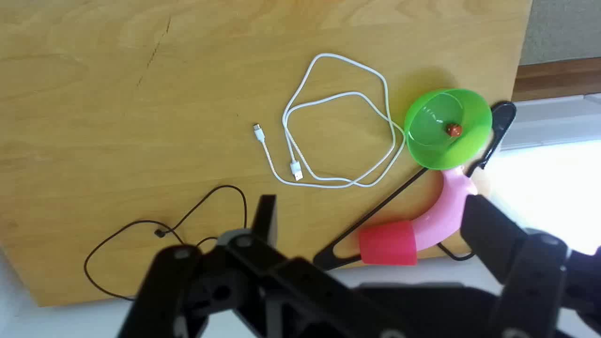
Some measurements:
- green bowl pixel: (431, 127)
- the spot at (409, 57) depth (from camera): 18 inches
- depth to the spot at (261, 271): 4 inches
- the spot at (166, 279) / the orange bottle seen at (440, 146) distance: Not found
